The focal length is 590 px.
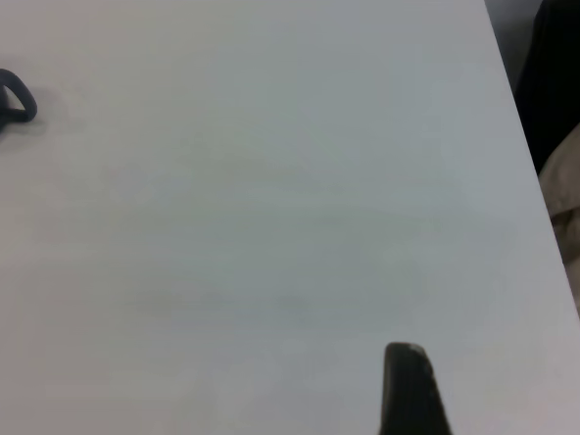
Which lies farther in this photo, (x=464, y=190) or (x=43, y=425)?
(x=464, y=190)

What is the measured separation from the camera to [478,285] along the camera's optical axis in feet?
1.671

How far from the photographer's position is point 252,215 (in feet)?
1.751

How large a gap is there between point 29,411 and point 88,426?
46mm

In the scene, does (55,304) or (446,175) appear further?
(446,175)

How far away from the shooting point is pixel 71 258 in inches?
19.91

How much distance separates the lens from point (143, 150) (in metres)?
0.563

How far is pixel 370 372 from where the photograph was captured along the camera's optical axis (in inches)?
18.42

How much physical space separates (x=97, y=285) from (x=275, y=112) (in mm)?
238

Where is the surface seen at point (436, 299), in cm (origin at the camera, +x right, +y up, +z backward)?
(12.3, -6.9, -50.1)

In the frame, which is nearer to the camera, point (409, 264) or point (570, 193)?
point (409, 264)

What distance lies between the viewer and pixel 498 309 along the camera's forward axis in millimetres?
499

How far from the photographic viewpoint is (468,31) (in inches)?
26.04

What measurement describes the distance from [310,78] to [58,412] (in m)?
0.386

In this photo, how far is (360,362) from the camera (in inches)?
18.58

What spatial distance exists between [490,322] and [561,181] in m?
0.316

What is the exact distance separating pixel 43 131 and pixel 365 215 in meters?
0.312

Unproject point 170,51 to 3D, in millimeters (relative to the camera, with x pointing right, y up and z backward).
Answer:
(-124, 173, -625)

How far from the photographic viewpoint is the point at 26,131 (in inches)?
22.31

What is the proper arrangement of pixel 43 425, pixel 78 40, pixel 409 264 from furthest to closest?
1. pixel 78 40
2. pixel 409 264
3. pixel 43 425

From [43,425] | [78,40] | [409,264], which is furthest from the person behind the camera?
[78,40]

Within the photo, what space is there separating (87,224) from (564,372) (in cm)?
41.3

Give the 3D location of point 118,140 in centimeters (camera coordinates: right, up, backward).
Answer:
(-16.2, 7.3, -56.6)
